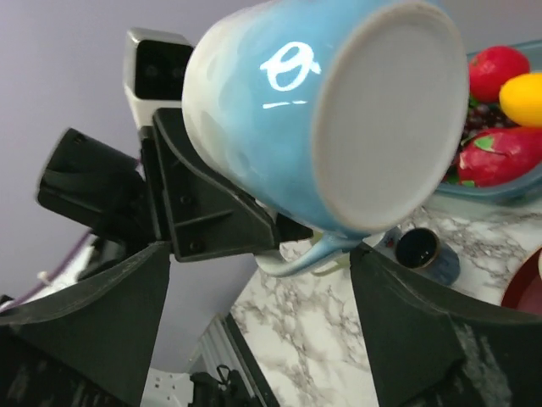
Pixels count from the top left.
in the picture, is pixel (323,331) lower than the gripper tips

yes

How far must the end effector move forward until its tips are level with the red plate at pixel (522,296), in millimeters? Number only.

84

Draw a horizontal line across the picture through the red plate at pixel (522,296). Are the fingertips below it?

no

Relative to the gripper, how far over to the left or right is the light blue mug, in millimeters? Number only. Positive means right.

28

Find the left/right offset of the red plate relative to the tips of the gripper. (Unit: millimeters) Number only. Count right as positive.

300

